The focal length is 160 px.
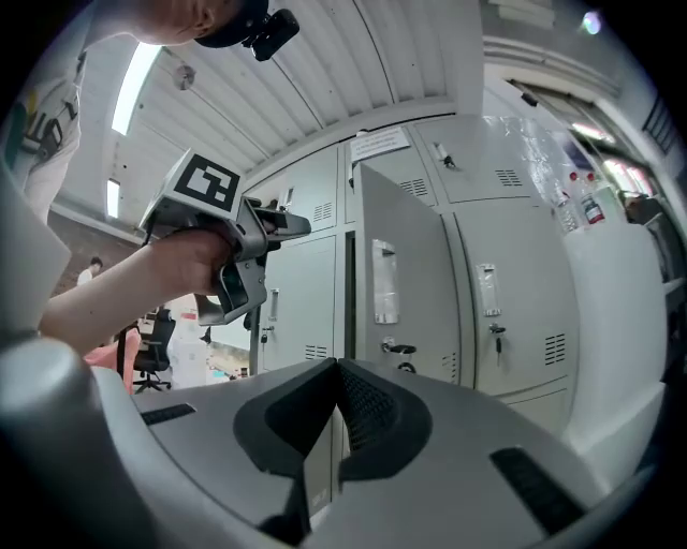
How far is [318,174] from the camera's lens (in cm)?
59.1

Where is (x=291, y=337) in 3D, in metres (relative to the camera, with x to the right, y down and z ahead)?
(-0.143, 0.173, 0.448)

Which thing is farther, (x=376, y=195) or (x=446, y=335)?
(x=446, y=335)

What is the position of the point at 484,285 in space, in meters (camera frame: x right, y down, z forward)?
(0.303, 0.016, 0.277)

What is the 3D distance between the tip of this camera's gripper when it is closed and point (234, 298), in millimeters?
110

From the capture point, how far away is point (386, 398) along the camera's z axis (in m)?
0.063

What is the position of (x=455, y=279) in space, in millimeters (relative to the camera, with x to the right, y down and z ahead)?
(249, 3, 310)

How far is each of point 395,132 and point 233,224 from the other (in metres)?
0.696

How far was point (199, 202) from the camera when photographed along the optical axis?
100 millimetres

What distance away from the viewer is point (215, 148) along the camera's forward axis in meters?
1.280

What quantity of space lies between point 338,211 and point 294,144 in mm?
1639

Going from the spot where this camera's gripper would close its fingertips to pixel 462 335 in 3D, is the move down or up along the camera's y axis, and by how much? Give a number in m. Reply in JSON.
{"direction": "down", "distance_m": 0.063}

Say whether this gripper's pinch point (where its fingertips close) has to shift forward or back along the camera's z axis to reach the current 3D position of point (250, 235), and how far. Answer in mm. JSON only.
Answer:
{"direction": "forward", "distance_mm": 34}

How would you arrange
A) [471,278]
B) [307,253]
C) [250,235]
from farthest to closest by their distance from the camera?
1. [307,253]
2. [471,278]
3. [250,235]

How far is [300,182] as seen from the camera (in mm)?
627

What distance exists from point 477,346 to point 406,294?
0.222 m

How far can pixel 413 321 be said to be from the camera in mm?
213

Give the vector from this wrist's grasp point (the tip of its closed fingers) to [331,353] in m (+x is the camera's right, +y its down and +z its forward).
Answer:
(-0.017, 0.136, 0.280)

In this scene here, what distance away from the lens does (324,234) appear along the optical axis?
49.2 cm

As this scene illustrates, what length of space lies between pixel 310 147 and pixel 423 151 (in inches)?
55.36

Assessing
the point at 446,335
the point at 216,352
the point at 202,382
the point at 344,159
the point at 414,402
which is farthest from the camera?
the point at 216,352

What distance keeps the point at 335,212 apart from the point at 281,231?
1.145 ft

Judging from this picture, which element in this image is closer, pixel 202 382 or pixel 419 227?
pixel 419 227

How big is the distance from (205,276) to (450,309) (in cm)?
38.0

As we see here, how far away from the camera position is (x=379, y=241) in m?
0.206

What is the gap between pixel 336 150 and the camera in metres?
0.589

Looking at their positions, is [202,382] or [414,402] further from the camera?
[202,382]
